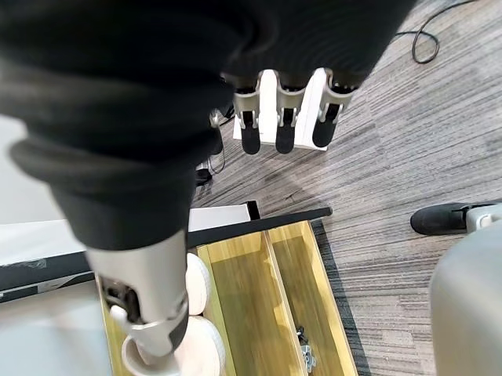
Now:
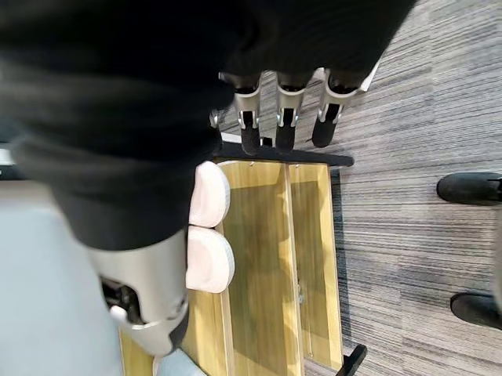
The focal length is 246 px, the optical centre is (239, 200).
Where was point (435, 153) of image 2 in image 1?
[400, 193]
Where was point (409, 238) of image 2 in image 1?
[402, 276]
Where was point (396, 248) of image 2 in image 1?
[394, 288]
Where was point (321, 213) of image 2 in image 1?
[312, 265]
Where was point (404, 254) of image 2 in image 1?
[403, 293]
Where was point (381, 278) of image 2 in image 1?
[389, 322]
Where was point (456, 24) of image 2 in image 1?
[384, 87]
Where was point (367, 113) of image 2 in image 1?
[332, 168]
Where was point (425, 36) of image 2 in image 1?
[362, 100]
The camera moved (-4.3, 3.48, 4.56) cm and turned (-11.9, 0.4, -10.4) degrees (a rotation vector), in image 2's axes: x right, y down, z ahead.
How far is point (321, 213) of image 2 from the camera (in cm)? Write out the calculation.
In image 1: (312, 265)
Lens distortion: small
With the camera's turn undone = (312, 265) rotated by (11.9, -0.4, 10.4) degrees = (300, 224)
Disparity in x = 300 - 321 = -21 px
Pixels from centre = 300 - 239 = 61 px
Depth = (focal length × move right - pixels from centre × move ahead) / disparity = (246 × (-4.3) - 61 × 4.56) / (-21) = (-1057.8 - 278.16) / (-21) = -1335.96 / (-21) = 63.6 cm
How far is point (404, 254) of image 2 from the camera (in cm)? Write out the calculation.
In image 1: (403, 293)
Lens distortion: small
With the camera's turn undone = (403, 293) rotated by (11.9, -0.4, 10.4) degrees = (376, 264)
Disparity in x = 376 - 404 = -28 px
Pixels from centre = 376 - 239 = 137 px
Depth = (focal length × move right - pixels from centre × move ahead) / disparity = (246 × (-4.3) - 137 × 4.56) / (-28) = (-1057.8 - 624.72) / (-28) = -1682.52 / (-28) = 60.1 cm
